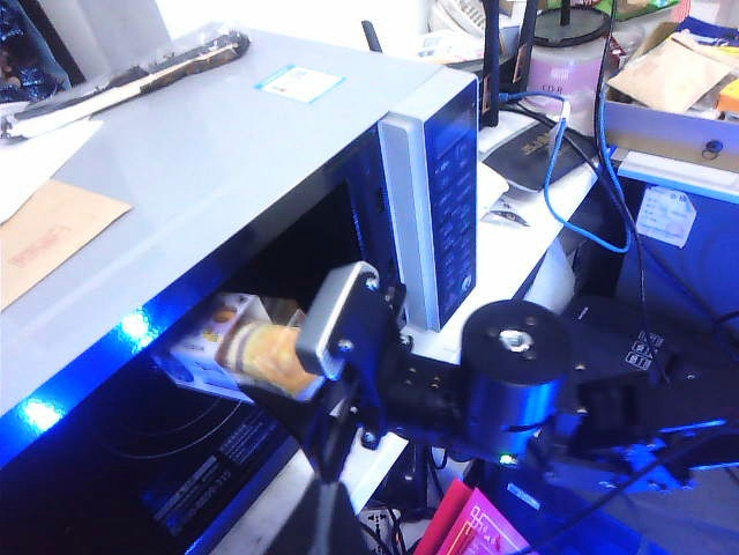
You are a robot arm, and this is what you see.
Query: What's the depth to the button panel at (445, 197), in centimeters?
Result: Around 44.1 cm
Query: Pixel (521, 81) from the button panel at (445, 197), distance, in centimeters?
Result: Around 46.9 cm
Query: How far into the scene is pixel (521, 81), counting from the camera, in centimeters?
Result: Around 81.2 cm
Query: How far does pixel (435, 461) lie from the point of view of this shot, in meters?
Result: Around 0.899 m
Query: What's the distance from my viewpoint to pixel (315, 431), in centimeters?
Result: Around 33.7 cm
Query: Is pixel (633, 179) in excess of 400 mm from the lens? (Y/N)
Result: Y
